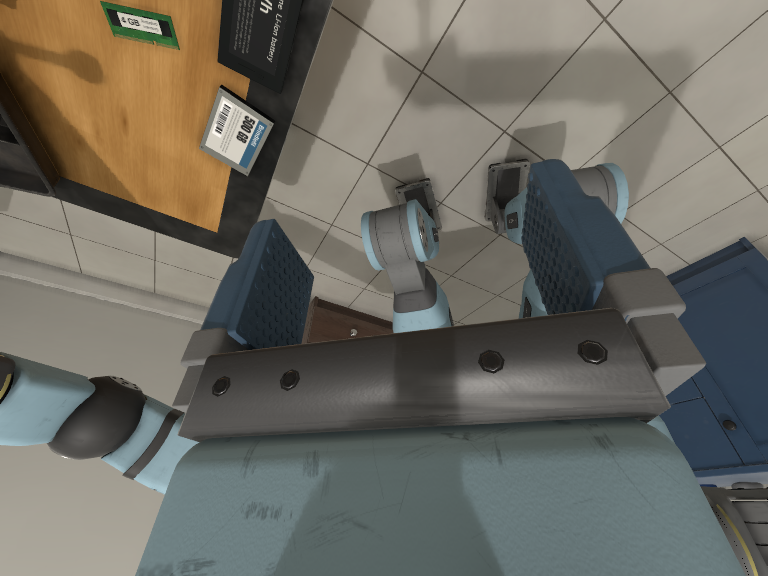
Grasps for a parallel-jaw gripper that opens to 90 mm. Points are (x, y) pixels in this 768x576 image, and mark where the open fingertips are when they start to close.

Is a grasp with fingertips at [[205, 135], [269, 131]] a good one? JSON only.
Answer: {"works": false, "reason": "too_narrow"}

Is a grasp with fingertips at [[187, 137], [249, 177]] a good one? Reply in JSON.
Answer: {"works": false, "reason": "slips"}

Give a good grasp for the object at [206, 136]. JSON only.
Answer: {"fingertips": [[201, 112], [268, 153]]}

